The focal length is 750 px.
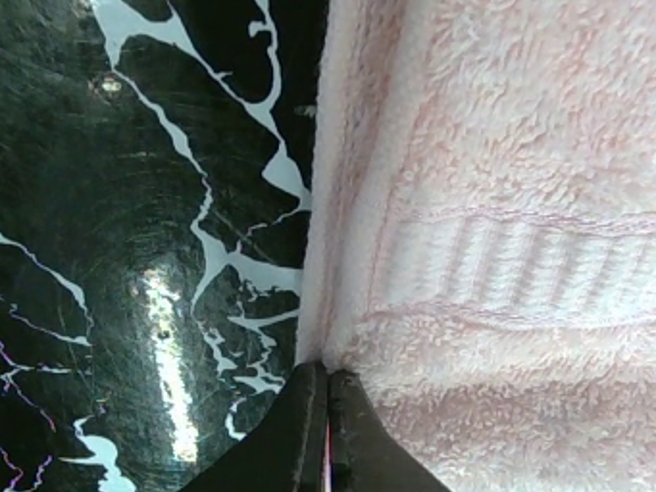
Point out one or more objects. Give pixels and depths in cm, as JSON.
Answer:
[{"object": "pink terry towel", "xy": [645, 116], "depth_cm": 11.5}]

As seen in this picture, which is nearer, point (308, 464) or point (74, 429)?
point (308, 464)

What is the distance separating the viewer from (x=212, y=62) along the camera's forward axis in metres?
0.108

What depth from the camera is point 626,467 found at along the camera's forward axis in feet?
0.528

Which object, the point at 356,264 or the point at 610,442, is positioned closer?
the point at 356,264

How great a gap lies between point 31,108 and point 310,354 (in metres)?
0.066

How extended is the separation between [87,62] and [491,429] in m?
0.104

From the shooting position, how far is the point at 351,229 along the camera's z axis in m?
0.125

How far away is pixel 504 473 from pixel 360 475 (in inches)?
3.20

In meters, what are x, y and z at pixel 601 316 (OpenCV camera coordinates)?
(0.051, 0.013, 0.139)

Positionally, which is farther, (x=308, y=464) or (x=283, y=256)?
(x=283, y=256)

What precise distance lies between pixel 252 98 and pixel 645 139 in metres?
0.061

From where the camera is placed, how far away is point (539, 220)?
12.4 centimetres

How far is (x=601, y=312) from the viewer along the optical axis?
0.454 ft

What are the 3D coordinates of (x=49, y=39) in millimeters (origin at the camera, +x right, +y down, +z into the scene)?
(-38, -28, 104)

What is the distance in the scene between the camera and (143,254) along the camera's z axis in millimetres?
129

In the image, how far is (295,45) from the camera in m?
0.107

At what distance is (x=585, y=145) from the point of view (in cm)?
11.7
